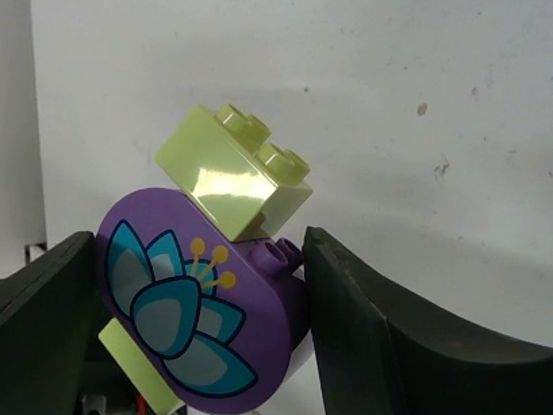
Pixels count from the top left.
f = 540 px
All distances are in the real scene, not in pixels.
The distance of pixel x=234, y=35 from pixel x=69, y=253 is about 24 cm.
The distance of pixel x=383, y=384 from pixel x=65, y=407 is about 7 cm.
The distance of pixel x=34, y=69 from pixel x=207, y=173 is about 64 cm.
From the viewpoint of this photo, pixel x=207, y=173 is 13 cm away.
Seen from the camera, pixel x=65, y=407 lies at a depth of 11 cm.
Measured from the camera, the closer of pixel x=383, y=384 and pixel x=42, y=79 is pixel x=383, y=384.
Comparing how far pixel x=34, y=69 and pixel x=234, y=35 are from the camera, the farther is pixel x=34, y=69.
